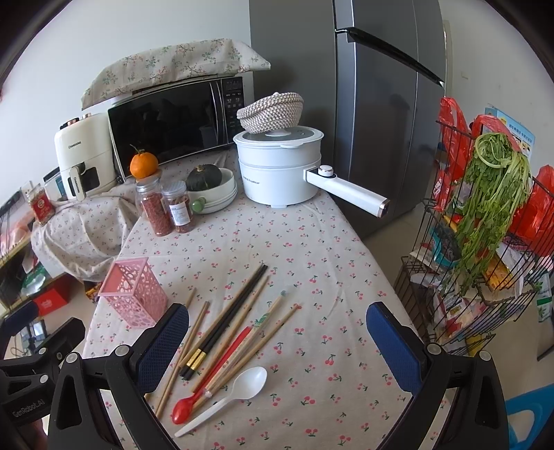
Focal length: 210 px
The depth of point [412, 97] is 56 cm.
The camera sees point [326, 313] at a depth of 32 cm.
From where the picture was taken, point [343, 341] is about 28 cm away.
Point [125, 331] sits 29 cm from the camera.
